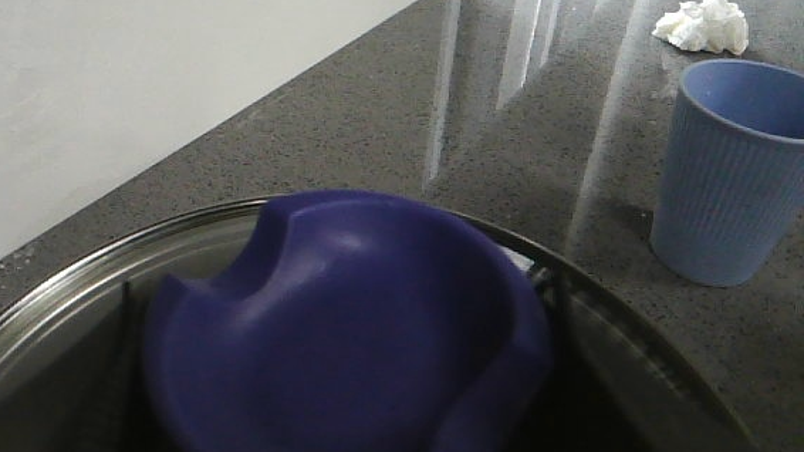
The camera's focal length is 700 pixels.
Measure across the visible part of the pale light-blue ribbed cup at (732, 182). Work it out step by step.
Real span: about 12.3 cm
Edge pixels: (716, 285), (753, 62)
Span in pixels = sqrt((753 - 716)^2 + (285 - 62)^2) = 226 px
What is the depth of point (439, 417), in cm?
10.4
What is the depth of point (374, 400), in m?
0.109
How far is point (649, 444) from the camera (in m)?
0.079
